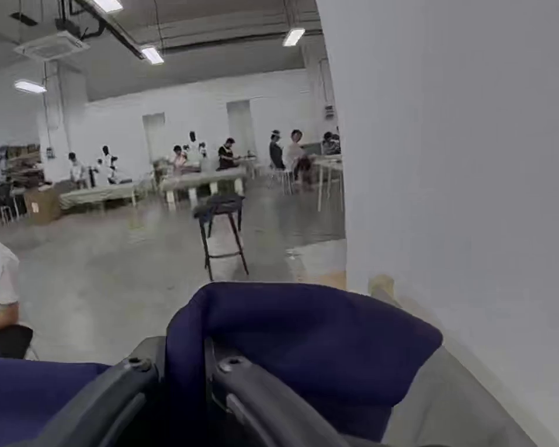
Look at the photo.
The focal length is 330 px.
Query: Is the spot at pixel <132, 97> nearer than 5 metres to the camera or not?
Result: nope
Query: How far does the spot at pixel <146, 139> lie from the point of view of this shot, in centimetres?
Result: 697.1
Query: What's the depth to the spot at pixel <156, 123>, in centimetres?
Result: 695.7
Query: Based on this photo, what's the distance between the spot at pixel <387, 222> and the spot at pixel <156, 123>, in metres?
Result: 7.155
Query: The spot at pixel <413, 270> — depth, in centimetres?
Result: 77.6
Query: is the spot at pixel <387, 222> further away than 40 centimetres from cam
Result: yep
